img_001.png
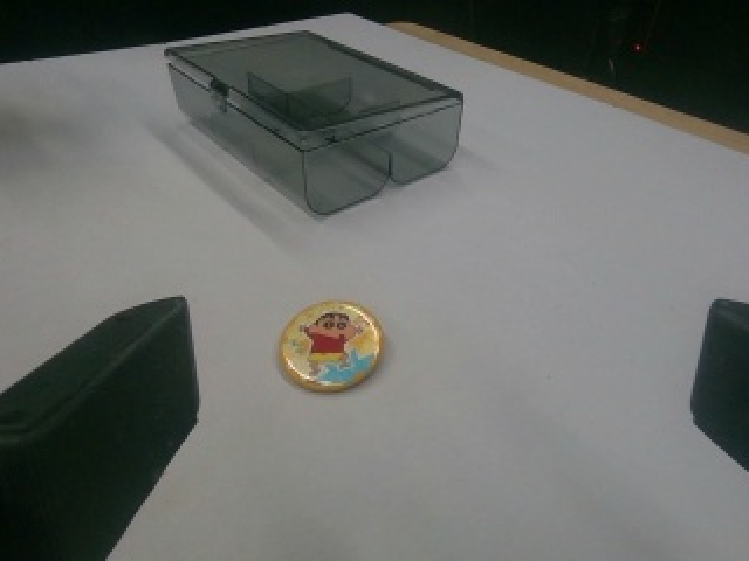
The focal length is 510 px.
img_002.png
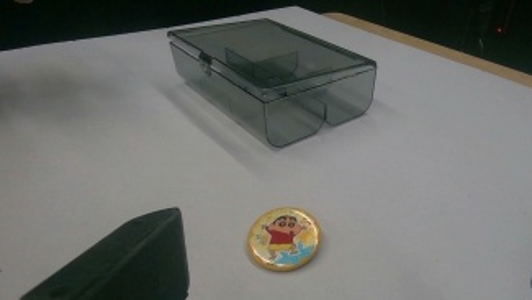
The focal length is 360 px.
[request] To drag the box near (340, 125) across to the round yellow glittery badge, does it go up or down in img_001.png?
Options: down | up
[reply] down
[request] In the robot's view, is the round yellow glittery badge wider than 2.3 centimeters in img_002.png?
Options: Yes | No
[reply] Yes
